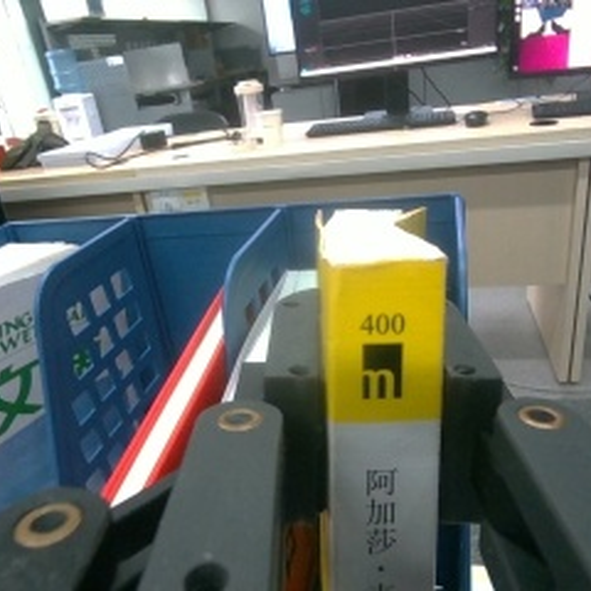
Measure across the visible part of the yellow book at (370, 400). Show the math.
Physical span ≈ 1.6 cm
Edges: (328, 400), (439, 400)
Apparent span = 439 − 328 = 111 px
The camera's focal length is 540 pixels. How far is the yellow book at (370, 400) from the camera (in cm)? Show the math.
Distance from the camera = focal length × physical span / apparent span = 540 × 1.6 / 111 = 7.8 cm
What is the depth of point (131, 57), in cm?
457.9
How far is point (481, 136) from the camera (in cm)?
132.4
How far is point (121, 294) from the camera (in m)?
0.268
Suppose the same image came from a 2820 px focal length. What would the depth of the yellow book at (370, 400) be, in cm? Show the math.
Distance from the camera = focal length × physical span / apparent span = 2820 × 1.6 / 111 = 40.6 cm
